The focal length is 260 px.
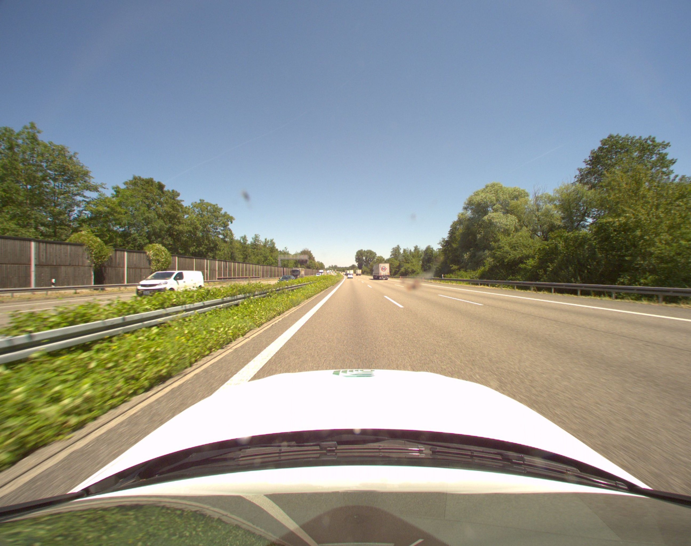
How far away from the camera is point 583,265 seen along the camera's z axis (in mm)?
18093

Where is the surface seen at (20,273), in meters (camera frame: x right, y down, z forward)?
(-24.17, 0.18, 18.96)

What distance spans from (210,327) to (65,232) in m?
30.7

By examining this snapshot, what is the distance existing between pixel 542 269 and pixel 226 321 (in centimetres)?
2329

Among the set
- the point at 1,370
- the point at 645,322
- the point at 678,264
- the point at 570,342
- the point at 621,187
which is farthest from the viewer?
the point at 621,187

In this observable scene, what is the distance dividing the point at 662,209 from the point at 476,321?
15814 millimetres

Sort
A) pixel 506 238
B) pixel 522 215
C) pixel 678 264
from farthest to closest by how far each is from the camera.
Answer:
pixel 522 215, pixel 506 238, pixel 678 264

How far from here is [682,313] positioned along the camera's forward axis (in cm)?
851

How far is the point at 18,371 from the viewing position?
3024 mm

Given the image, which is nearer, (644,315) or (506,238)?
(644,315)

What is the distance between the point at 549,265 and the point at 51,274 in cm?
4041

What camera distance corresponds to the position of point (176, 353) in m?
4.13

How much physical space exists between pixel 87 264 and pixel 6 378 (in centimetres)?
2832

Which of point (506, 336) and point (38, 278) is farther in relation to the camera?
point (38, 278)

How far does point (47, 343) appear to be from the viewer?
3.58 m

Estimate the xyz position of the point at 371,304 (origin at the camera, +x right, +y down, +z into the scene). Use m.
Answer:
(1.03, 1.61, 12.68)

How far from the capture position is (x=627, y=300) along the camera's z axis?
12.1 metres

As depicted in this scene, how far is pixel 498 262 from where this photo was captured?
2999 centimetres

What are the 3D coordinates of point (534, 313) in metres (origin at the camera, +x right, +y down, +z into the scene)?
(6.48, 1.46, 9.09)

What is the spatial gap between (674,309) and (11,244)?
37.3 metres

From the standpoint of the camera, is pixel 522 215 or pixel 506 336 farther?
pixel 522 215

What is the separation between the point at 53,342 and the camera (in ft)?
11.9

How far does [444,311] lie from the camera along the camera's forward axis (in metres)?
10.1
